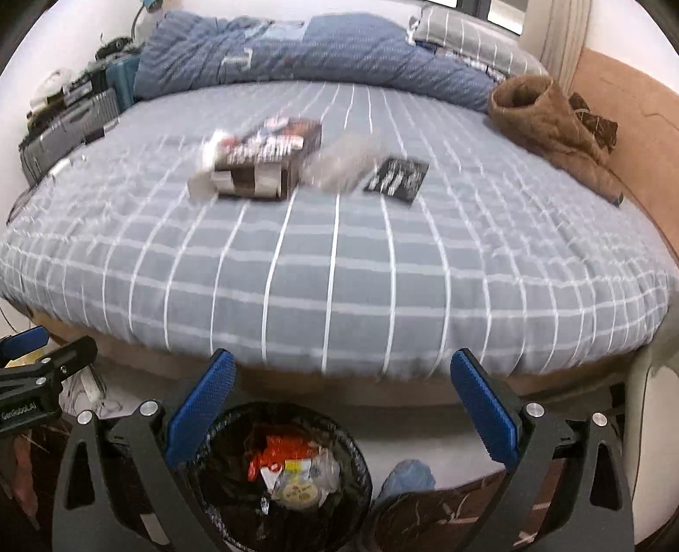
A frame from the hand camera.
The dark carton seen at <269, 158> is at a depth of 25.4 centimetres.
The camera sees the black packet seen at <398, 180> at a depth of 31.6 centimetres.
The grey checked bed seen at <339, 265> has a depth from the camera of 21.5 centimetres.
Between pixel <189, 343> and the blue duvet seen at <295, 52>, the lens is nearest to pixel <189, 343>.
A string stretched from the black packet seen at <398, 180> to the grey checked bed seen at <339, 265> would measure 16.7 centimetres.
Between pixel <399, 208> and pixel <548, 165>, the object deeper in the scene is pixel <548, 165>.
